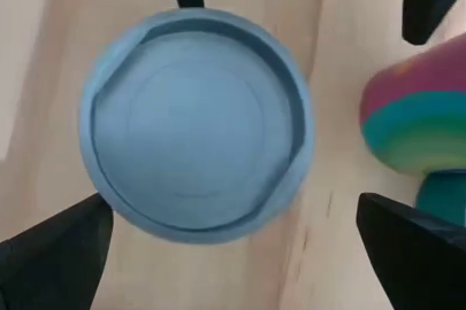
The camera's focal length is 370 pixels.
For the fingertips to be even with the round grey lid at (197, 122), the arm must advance 5 millimetres.
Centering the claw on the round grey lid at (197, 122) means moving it 13 millimetres to the left and 24 millimetres up.
